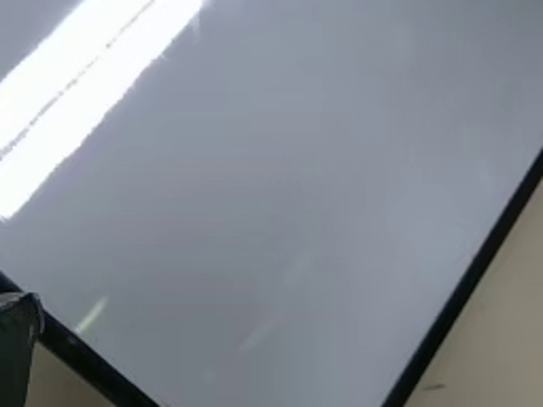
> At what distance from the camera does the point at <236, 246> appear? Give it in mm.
178 millimetres
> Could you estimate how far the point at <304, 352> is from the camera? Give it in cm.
17.8 centimetres
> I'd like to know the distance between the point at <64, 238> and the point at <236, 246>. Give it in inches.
1.4 inches
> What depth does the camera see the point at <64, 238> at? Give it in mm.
161 millimetres
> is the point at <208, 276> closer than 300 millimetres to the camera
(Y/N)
Y
